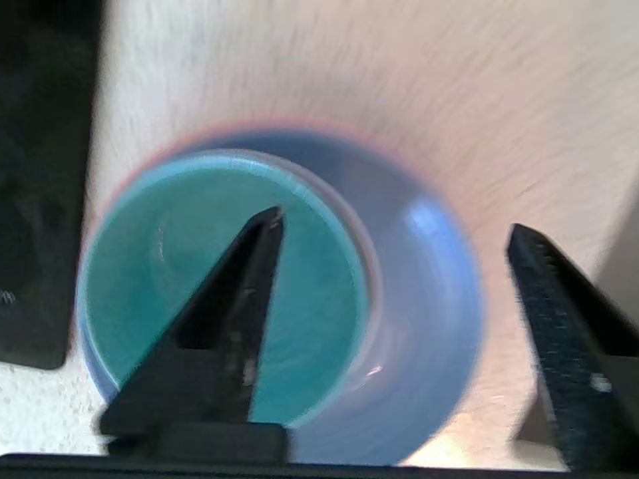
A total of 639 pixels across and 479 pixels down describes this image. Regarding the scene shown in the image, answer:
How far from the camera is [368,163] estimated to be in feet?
0.720

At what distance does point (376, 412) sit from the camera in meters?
0.249

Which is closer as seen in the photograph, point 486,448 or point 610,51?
point 610,51

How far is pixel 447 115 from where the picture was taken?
0.710ft

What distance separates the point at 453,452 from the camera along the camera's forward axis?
284 mm

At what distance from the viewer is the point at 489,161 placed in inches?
8.81

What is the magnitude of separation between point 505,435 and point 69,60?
0.330m

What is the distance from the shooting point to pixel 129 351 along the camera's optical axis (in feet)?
0.748

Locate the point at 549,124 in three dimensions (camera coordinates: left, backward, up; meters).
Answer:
(-0.122, -0.219, 0.061)

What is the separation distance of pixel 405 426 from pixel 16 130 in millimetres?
248

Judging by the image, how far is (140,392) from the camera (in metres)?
0.075

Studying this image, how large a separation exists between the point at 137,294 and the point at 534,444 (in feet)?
0.896

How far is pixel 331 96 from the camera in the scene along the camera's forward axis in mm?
212

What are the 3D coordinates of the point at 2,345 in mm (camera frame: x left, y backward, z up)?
(173, -251, -59)

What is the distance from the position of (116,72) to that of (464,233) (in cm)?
19.1

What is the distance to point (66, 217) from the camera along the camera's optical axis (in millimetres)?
228

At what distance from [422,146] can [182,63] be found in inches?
4.79

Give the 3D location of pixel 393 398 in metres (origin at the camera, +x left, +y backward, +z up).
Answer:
(-0.044, -0.248, -0.093)

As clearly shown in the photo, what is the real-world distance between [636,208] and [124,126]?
279 millimetres
